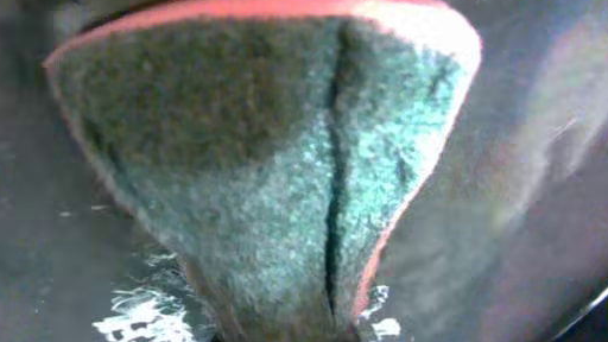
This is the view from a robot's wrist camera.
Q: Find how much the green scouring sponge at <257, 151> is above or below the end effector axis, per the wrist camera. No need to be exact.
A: 0.05 m up
